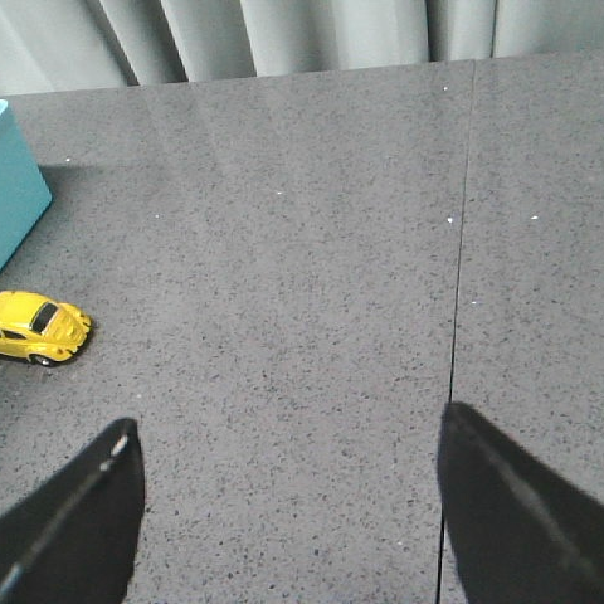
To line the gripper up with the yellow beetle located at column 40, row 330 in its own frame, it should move 0.177 metres left and 0.111 metres down.
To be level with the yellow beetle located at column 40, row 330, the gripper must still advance 0.301 metres.
